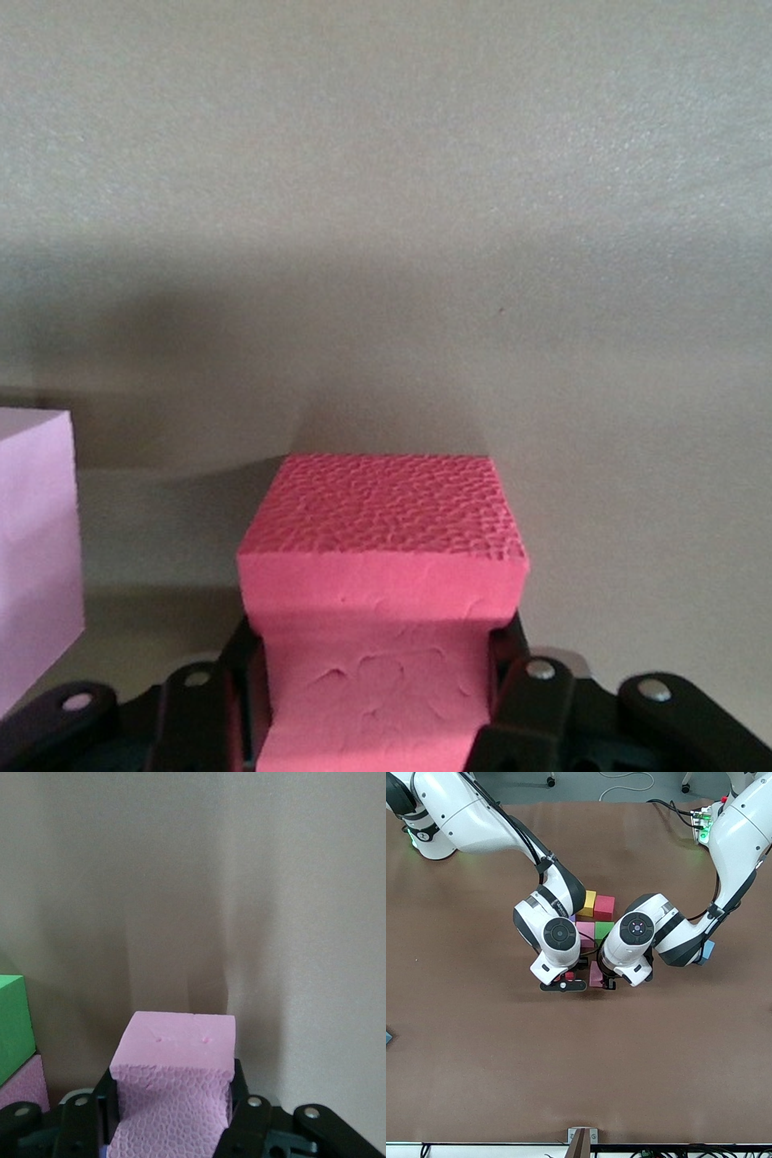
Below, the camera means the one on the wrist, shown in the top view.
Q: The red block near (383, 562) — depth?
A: Approximately 12.2 cm
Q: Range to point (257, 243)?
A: Approximately 16.9 cm
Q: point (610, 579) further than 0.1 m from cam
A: Yes
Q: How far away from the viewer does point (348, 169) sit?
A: Approximately 16.4 cm
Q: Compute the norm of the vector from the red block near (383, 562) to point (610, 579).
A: Approximately 10.3 cm
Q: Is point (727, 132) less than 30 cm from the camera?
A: Yes
